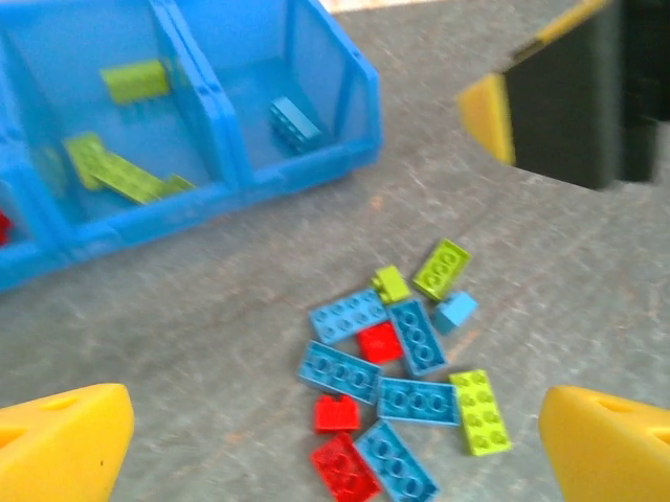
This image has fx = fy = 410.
How far does the light blue lego seen at <424, 352> extend at its longest?
I'd say 2.6 inches.
i need the depth for the blue brick seen at <396, 468>
Close to 12.2 inches.
I'm about to grab the red lego seen at <378, 340>. How wide is it?
Roughly 1.3 inches.
How wide does the light blue lego seen at <424, 352> measure?
Just about 1.2 inches.
